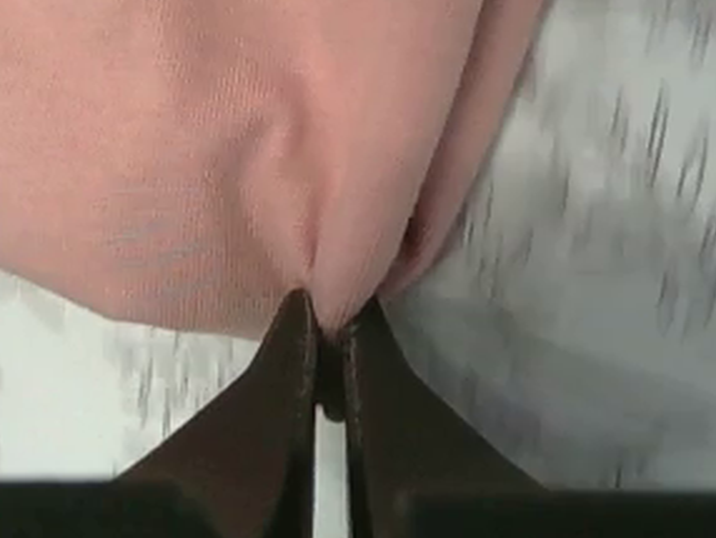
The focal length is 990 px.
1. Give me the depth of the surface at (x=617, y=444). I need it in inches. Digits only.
5.5
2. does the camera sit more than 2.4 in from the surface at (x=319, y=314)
Yes
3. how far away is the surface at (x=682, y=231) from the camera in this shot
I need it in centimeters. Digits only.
12.7
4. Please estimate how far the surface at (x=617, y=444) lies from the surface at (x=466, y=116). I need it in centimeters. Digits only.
5.0
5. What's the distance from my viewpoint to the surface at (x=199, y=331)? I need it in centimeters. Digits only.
15.9
